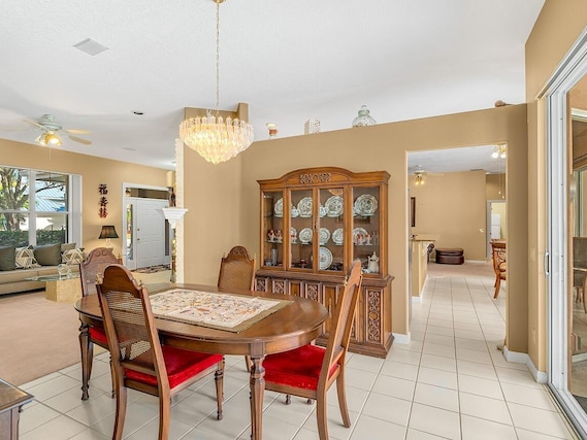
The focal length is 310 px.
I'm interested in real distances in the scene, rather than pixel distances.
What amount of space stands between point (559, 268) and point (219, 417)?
8.86 feet

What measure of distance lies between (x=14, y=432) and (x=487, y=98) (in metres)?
5.20

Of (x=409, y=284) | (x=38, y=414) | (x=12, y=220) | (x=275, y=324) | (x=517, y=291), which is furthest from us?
(x=12, y=220)

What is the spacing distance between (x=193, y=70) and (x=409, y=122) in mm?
2364

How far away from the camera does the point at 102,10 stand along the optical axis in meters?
2.37

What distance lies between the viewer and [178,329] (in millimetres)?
1754

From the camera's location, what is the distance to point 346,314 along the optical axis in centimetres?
187

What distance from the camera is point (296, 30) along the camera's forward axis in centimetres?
264

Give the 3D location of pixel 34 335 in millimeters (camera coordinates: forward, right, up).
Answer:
(3640, -3002, -1339)

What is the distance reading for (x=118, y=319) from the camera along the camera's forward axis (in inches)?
70.4

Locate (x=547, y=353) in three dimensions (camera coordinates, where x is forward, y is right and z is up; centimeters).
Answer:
(248, 202, -106)

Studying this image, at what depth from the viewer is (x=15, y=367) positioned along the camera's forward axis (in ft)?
9.46

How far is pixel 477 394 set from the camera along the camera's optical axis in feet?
7.97

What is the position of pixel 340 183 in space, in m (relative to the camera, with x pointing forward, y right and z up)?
(3.36, 0.51, 0.39)

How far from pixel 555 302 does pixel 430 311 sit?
234 cm

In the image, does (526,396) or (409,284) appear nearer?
(526,396)

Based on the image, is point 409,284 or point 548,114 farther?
point 409,284

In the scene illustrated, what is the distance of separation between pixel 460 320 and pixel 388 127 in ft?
9.02

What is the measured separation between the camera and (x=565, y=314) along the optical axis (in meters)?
2.32

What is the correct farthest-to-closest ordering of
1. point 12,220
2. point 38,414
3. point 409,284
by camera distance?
1. point 12,220
2. point 409,284
3. point 38,414

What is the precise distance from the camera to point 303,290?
3443 mm

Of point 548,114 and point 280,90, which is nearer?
point 548,114

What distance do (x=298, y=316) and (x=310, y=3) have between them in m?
2.25
